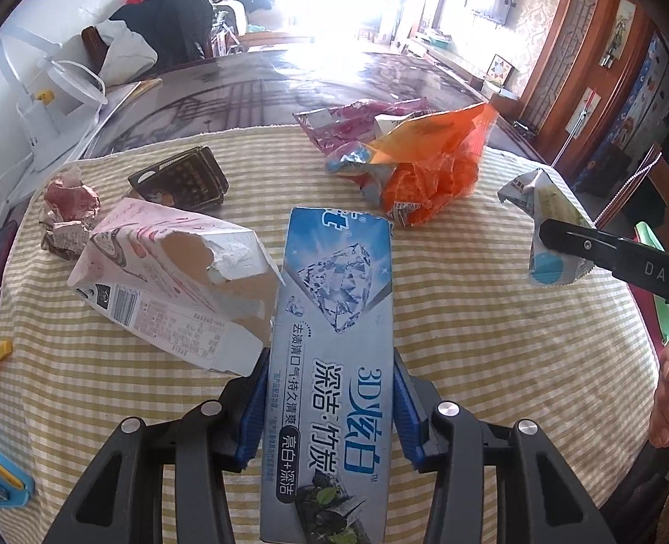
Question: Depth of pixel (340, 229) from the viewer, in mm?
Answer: 125 mm

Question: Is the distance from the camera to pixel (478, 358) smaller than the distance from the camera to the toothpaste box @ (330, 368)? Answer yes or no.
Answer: no

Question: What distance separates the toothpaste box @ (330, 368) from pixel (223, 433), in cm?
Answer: 4.5 cm

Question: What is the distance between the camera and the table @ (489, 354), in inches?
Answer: 6.4 in

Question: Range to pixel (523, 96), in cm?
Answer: 172.1 cm

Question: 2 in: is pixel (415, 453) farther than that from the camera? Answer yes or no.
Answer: yes

